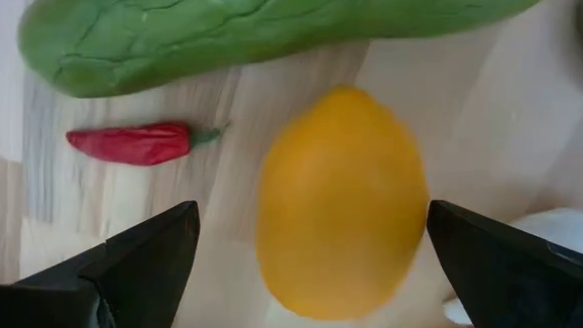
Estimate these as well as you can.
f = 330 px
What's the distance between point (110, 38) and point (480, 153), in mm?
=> Roughly 140 mm in a straight line.
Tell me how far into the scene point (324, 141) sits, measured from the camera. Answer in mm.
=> Maybe 96 mm.
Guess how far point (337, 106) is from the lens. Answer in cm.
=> It's roughly 10.0 cm from the lens.
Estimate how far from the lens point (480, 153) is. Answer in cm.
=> 13.6 cm or so.
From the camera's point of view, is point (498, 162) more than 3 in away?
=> Yes.
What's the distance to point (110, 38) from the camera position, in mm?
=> About 90 mm.
